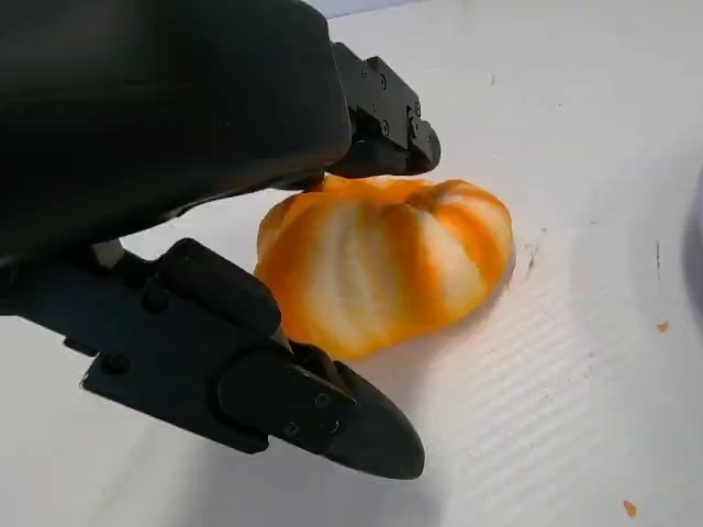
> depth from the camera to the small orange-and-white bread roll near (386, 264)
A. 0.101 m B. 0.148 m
B. 0.148 m
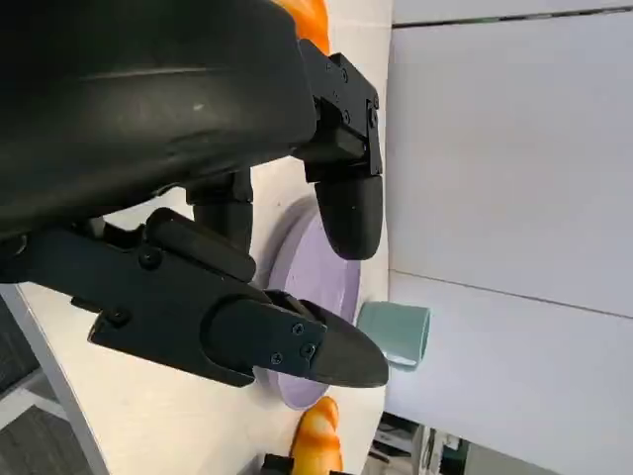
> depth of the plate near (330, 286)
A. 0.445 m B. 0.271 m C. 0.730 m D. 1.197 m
A. 0.445 m
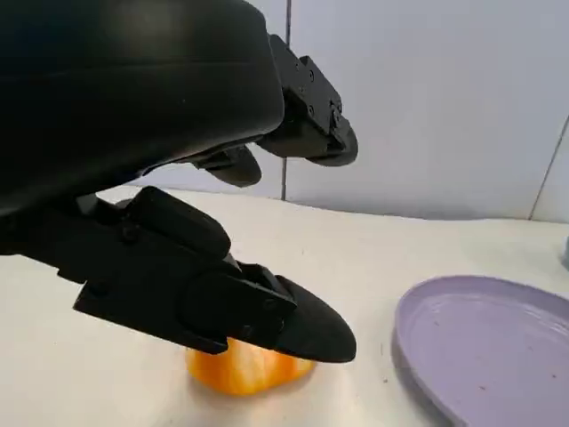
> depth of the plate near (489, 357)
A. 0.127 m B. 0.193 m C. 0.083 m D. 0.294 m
D. 0.294 m
